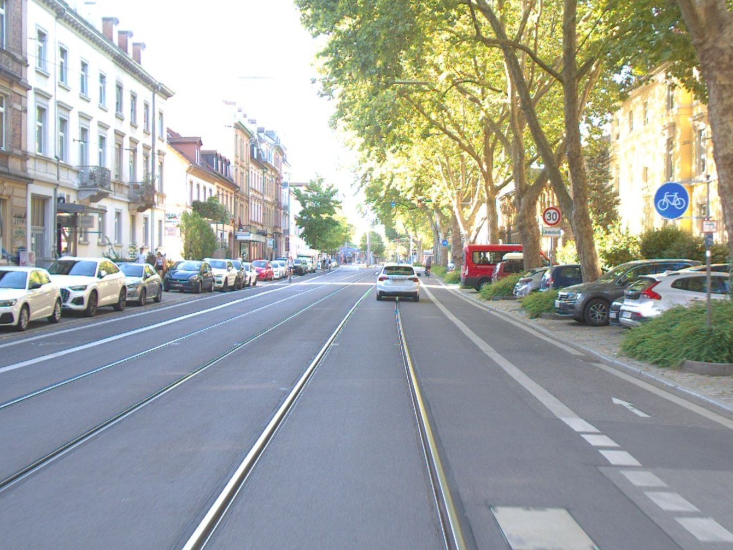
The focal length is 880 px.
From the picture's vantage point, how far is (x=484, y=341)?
1789 centimetres

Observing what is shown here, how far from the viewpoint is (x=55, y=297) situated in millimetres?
23207

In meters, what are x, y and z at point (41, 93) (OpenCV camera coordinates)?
(-13.86, -7.37, 38.04)

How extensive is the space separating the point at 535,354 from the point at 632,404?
19.0ft

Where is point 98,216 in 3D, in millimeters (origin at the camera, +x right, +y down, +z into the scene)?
(-14000, -2932, 46709)

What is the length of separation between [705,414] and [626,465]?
3.63 m

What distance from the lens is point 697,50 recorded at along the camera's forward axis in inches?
599

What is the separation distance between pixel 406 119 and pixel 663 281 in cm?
2878

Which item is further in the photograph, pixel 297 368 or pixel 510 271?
pixel 510 271

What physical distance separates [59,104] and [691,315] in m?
33.3

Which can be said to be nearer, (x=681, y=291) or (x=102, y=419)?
(x=102, y=419)

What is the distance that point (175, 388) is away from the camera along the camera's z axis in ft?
35.7

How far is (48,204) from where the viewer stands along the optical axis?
3969 centimetres

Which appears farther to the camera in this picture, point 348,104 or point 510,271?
point 348,104

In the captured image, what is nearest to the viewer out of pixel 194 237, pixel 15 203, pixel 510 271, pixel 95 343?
pixel 95 343

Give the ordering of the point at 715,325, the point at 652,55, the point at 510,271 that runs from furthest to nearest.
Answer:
the point at 510,271, the point at 652,55, the point at 715,325

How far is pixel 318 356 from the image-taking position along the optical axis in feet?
48.0

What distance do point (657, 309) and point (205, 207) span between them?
182 feet

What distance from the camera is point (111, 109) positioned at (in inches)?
1917

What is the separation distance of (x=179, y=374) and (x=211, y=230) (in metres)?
55.7

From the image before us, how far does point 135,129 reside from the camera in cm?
5342

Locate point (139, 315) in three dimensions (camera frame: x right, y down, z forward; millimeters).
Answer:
(-6732, 1133, 26435)

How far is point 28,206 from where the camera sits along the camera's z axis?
36.9 m
